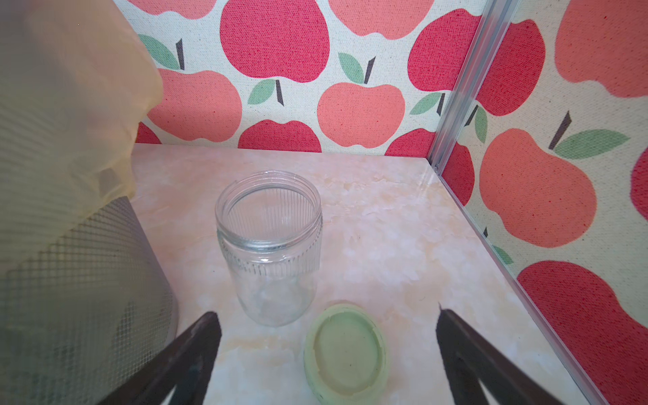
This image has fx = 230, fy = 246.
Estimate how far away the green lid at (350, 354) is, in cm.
21.3
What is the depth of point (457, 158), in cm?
51.3
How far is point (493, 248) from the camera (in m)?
0.422
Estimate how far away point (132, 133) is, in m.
0.128
